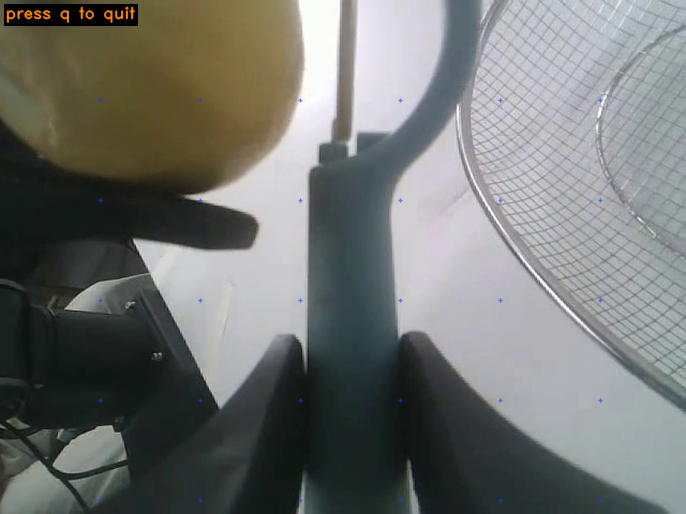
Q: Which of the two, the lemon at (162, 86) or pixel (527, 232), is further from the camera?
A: pixel (527, 232)
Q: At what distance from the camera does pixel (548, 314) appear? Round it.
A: about 28cm
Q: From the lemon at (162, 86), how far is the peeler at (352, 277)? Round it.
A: about 5cm
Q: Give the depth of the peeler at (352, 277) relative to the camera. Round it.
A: about 10cm
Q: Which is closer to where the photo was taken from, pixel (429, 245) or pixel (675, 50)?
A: pixel (675, 50)
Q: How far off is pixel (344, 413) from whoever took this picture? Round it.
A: about 10cm
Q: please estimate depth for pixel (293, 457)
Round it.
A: about 10cm
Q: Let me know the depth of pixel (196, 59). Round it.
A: about 8cm
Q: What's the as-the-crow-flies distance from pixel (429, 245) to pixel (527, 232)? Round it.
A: about 7cm
